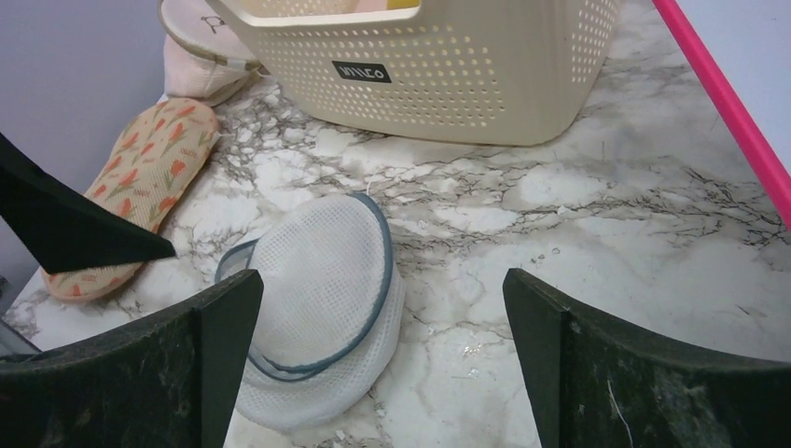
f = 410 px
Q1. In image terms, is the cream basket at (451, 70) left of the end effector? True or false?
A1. false

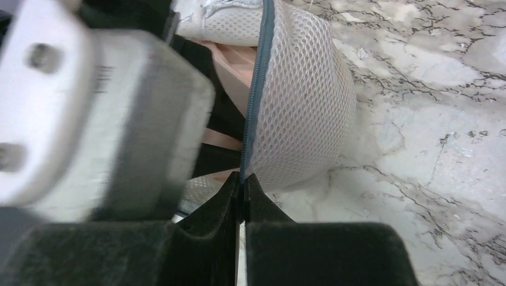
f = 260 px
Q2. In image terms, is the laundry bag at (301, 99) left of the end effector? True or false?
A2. false

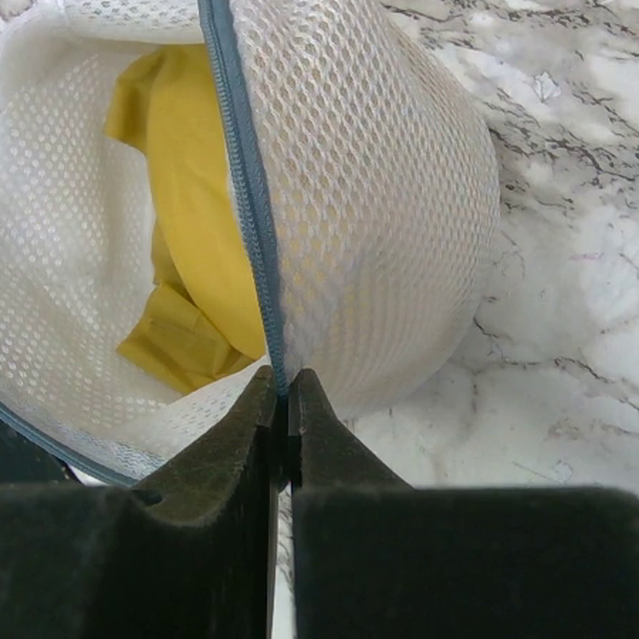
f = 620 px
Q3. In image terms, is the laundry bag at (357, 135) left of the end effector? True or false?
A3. false

